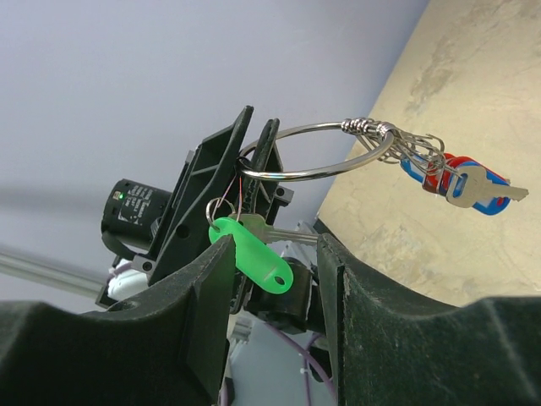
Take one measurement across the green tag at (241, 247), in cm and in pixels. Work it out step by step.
True size ~ 4.8 cm
Opposite edges: (213, 223), (289, 288)
Apparent size = sqrt((289 - 213)**2 + (288 - 223)**2) = 100 px
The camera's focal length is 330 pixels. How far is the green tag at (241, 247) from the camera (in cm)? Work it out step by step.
Depth = focal length * true size / apparent size = 330 * 4.8 / 100 = 15.8 cm
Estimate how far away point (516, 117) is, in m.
0.36
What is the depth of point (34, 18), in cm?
54.5
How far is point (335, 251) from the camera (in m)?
0.12
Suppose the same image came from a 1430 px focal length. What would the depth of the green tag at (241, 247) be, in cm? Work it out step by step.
Depth = focal length * true size / apparent size = 1430 * 4.8 / 100 = 68.6 cm
